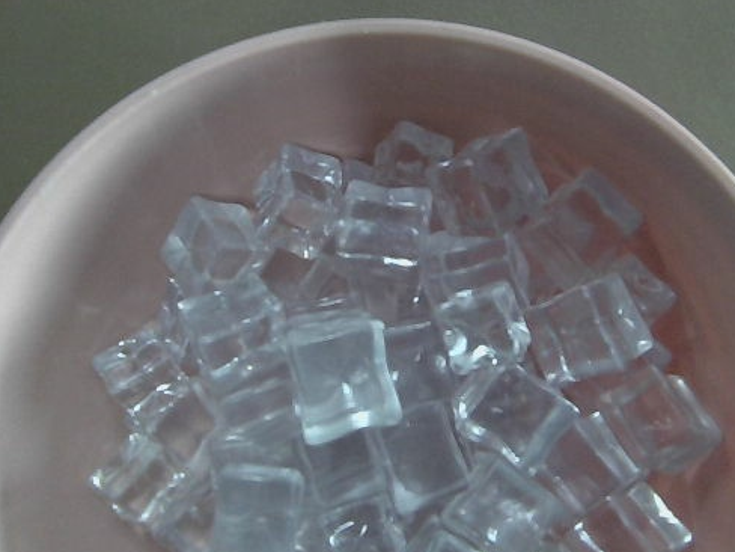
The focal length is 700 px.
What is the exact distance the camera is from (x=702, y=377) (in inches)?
7.44

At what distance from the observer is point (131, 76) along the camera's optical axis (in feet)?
0.855

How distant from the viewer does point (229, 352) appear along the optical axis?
0.198m

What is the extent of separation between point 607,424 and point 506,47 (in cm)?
10.3

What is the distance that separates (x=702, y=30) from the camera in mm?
240

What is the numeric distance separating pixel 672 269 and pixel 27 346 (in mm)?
169

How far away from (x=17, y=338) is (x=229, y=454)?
6.2 cm

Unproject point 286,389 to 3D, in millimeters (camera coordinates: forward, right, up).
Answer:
(195, -22, -31)

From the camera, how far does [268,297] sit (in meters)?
0.198

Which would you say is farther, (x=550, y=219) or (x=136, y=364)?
(x=136, y=364)

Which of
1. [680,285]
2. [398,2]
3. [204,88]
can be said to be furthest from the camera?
[398,2]

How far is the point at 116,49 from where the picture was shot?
261 mm

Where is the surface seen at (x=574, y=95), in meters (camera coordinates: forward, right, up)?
(0.156, 0.047, 0.041)

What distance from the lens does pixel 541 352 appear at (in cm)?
18.8

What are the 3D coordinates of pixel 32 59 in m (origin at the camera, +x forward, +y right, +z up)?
(0.264, -0.125, 0.081)

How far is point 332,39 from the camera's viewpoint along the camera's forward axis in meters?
0.154

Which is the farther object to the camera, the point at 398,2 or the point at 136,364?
the point at 398,2

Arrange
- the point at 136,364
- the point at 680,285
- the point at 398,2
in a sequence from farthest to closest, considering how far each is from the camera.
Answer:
1. the point at 398,2
2. the point at 136,364
3. the point at 680,285

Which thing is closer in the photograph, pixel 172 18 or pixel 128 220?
pixel 128 220

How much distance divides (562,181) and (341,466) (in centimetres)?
9.7

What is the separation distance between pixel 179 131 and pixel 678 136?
0.117 meters

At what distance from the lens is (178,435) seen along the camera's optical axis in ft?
0.681

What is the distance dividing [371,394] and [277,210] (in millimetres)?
59
